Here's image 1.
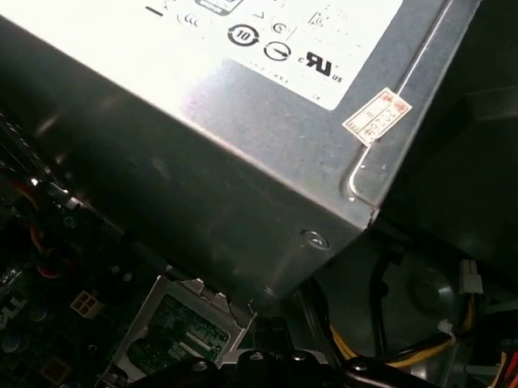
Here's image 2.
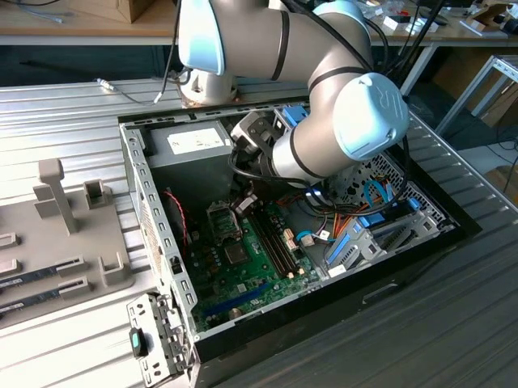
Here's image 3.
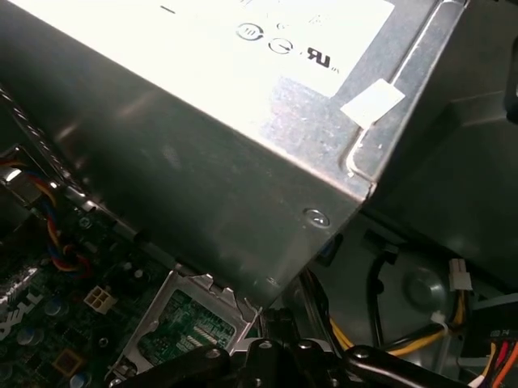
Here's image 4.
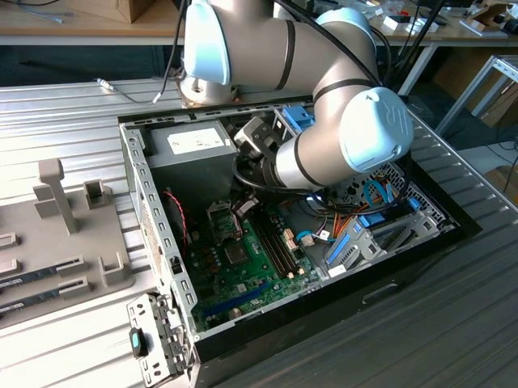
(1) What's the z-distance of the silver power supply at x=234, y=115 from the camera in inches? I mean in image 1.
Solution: ~2.6in
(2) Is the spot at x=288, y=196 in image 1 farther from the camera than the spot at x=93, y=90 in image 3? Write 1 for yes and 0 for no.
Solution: 0
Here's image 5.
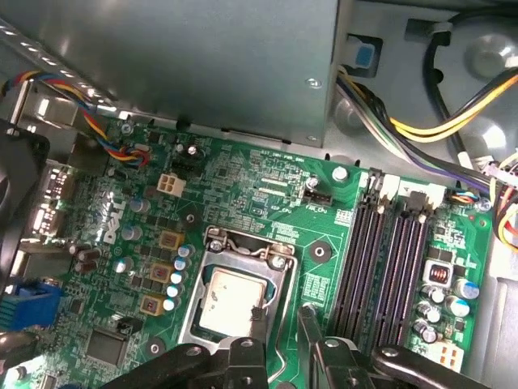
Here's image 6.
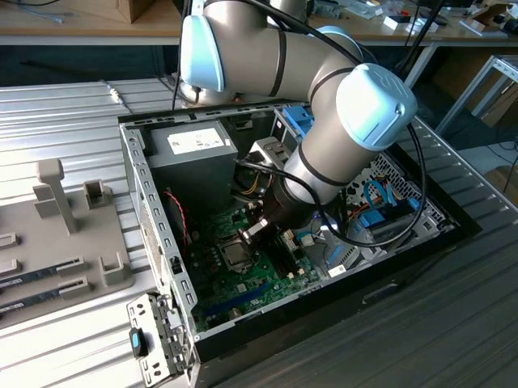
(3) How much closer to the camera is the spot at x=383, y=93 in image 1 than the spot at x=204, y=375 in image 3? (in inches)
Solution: 0.8in
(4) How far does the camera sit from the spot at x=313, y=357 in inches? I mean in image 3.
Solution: ~4.2in
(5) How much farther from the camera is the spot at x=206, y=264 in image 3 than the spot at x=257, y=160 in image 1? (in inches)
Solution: 4.3in
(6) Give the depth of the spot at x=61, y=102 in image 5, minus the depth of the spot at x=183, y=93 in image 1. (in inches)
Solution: 4.5in
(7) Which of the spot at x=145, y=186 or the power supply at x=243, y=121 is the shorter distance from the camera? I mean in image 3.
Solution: The power supply at x=243, y=121
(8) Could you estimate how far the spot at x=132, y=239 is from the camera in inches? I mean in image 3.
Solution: ~7.9in
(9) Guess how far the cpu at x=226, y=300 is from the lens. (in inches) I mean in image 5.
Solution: ~6.8in
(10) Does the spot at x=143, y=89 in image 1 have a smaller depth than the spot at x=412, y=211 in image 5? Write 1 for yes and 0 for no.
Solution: 1
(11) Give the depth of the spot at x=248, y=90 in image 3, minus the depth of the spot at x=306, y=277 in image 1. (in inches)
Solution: -1.1in
